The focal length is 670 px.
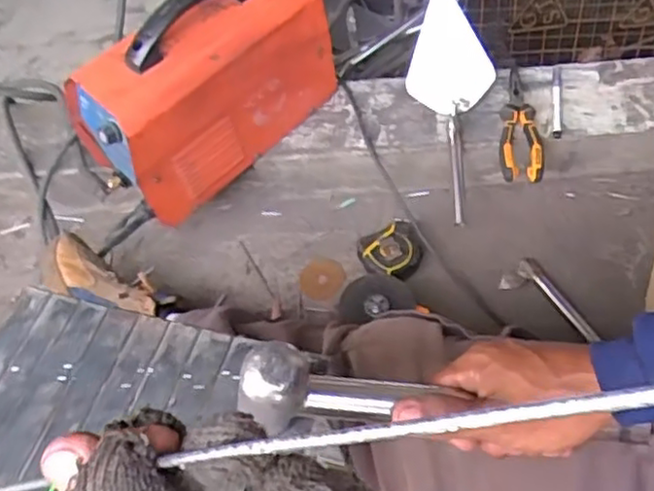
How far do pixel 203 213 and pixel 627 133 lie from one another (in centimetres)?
62.9

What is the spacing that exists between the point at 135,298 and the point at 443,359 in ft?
1.496

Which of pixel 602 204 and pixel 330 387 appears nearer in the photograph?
pixel 330 387

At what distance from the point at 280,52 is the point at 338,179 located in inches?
8.76

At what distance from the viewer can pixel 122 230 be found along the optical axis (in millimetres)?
895

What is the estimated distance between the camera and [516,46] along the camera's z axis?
106.6cm

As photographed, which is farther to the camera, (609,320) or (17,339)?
(609,320)

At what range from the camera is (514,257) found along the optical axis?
92.3 centimetres

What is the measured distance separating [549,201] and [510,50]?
10.84 inches

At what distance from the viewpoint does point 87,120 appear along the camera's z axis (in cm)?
85.3

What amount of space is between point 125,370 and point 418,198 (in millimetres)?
610

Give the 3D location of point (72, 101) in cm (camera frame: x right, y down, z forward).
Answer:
(-31.8, -18.0, 85.0)

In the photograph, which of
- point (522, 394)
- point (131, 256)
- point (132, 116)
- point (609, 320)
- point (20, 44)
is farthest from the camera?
point (20, 44)

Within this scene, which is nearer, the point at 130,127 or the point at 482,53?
the point at 130,127

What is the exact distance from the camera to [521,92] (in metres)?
0.946

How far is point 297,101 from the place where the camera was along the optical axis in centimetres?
95.1

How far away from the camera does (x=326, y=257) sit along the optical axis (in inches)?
38.56

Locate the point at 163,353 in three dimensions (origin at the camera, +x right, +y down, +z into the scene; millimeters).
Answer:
(-118, 78, 501)

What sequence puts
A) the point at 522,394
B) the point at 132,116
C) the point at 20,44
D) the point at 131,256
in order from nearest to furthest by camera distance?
the point at 522,394
the point at 132,116
the point at 131,256
the point at 20,44

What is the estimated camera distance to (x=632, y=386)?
0.371 m

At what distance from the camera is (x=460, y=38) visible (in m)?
0.922

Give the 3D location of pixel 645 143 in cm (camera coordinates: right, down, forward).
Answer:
(44.7, -14.3, 92.0)

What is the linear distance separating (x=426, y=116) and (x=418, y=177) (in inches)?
3.54
